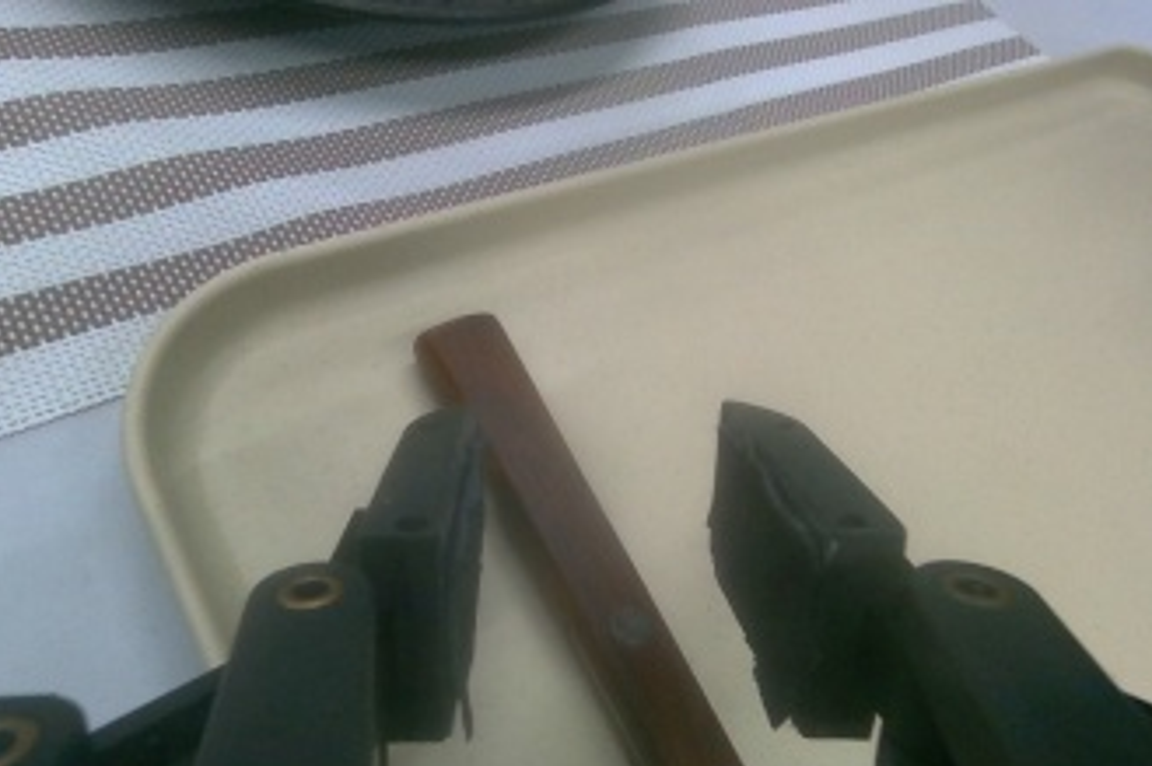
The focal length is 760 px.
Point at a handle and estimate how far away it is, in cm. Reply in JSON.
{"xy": [565, 526], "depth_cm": 12.4}
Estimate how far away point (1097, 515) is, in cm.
17.1
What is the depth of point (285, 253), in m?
0.14
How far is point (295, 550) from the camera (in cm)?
12.0
